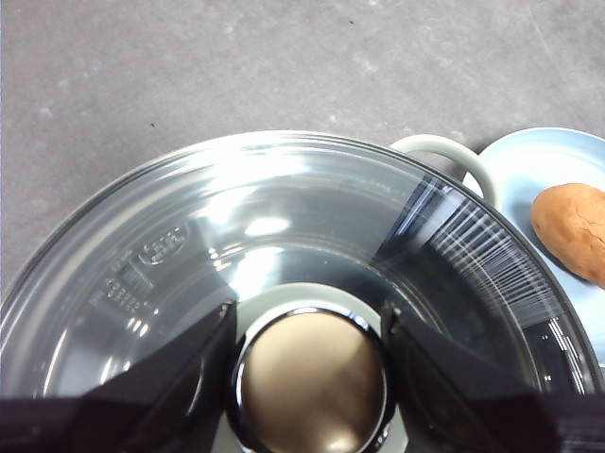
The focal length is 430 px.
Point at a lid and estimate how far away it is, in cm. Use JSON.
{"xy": [233, 217], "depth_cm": 20.9}
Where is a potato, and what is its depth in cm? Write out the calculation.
Location: (568, 211)
Opposite edges: (567, 184), (567, 267)
Apparent size = 267 - 184 = 83 px
Real size ≈ 6.4 cm
Depth = focal length · real size / apparent size = 430 · 6.4 / 83 = 33.2 cm
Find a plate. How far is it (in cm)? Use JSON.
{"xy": [530, 160], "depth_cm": 38.3}
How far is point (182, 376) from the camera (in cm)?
9.1
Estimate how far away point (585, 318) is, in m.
0.332
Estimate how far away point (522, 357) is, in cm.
19.0
